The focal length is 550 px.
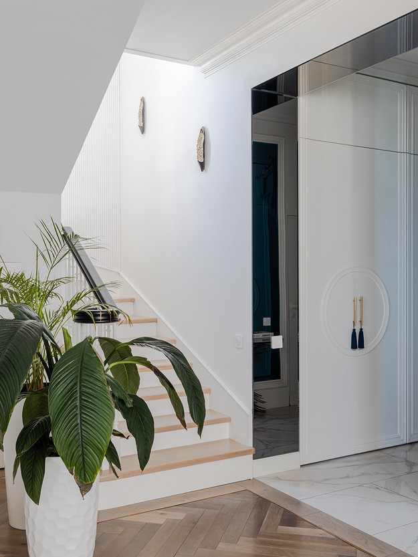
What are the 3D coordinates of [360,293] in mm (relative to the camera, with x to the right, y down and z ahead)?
(1150, 116, 4195)

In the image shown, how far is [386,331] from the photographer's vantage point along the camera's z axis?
14.2 ft

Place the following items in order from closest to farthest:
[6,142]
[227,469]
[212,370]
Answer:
1. [6,142]
2. [227,469]
3. [212,370]

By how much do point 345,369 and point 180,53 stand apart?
106 inches

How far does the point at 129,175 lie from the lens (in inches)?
226

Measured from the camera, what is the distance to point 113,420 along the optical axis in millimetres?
1840

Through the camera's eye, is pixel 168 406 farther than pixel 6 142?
Yes

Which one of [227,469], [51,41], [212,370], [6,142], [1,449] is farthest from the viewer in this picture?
[212,370]

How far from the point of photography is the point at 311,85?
3.68m

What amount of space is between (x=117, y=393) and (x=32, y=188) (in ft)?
5.64

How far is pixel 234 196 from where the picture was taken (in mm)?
4059

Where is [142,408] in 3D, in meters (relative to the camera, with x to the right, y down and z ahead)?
(-0.29, 0.56, 2.37)

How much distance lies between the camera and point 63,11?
2416mm

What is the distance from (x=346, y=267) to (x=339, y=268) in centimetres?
7

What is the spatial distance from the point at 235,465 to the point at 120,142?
12.2 ft

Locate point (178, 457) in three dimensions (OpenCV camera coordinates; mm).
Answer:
(-200, 1162, 3604)

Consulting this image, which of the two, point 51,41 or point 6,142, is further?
point 6,142

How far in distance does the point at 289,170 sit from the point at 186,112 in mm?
1297

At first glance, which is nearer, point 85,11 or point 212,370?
point 85,11

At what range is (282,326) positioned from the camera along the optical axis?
3877 millimetres

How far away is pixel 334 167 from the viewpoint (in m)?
4.05

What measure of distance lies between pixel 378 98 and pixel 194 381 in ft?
9.51

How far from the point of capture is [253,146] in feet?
12.5
